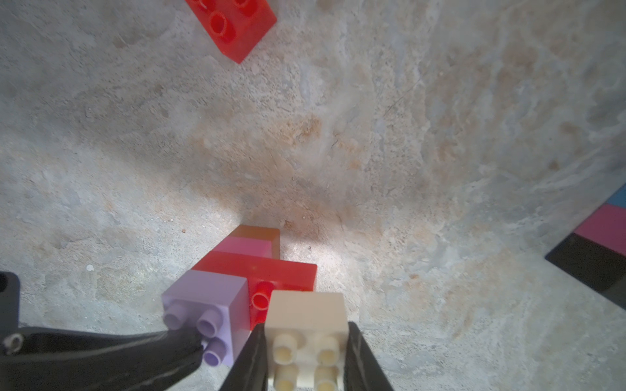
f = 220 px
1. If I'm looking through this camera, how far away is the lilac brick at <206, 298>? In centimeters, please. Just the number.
9.3
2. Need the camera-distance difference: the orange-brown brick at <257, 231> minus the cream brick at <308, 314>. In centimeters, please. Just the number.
7.2
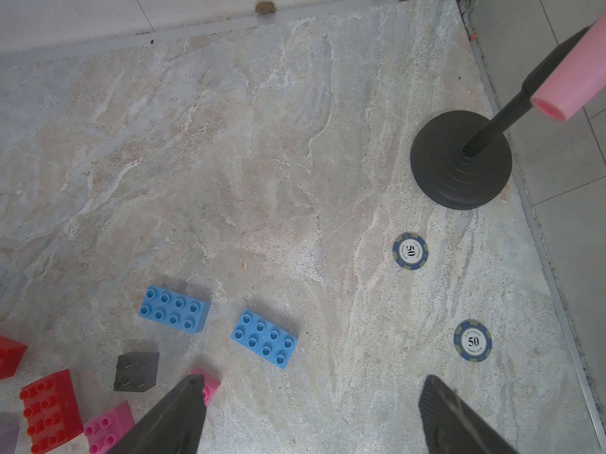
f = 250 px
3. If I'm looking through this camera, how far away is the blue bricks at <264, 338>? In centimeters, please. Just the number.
25.8
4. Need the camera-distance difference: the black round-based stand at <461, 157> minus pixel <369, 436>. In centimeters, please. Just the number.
4.1
